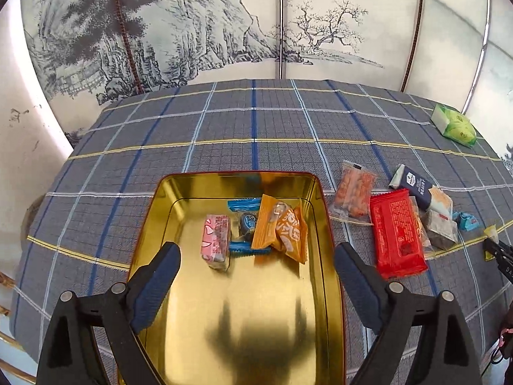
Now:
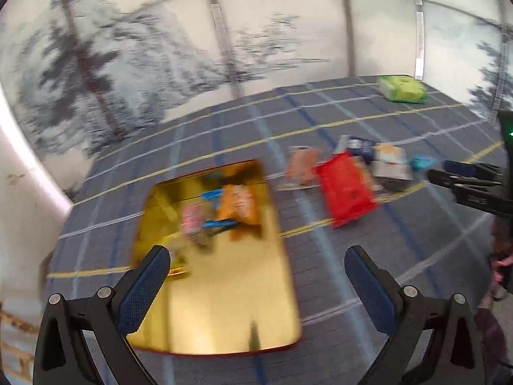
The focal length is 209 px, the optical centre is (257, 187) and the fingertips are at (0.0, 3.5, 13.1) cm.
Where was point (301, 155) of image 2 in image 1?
[355, 176]
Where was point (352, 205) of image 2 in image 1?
[403, 260]
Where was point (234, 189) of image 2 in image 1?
[276, 208]
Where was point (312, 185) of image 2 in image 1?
[363, 222]
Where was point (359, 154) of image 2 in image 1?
[413, 195]
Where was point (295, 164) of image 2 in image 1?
[347, 186]
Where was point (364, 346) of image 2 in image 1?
out of view
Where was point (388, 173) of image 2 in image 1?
[439, 229]
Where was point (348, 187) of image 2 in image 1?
[403, 237]
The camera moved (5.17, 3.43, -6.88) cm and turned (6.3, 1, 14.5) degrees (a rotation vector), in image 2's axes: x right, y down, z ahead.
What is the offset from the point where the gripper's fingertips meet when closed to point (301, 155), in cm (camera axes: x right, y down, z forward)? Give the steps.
In image 1: (355, 176)
Lens distortion: too large to triangulate
Depth by eye ≈ 33.0 cm
Right of the camera ≈ 7.1 cm
Down from the camera ≈ -5.2 cm
From the fingertips = (right, down, depth) - fingertips = (7.1, -5.2, 33.0) - (0.0, 3.5, 13.1) = (7.1, -8.7, 19.9) cm
Between the fingers? no
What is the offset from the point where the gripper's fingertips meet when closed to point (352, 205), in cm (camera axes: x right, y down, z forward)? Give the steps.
In image 1: (403, 260)
Lens distortion: too large to triangulate
Depth by eye ≈ 23.9 cm
Right of the camera ≈ 11.7 cm
Down from the camera ≈ 2.2 cm
From the fingertips = (right, down, depth) - fingertips = (11.7, 2.2, 23.9) - (0.0, 3.5, 13.1) = (11.7, -1.3, 10.8) cm
Between the fingers? no
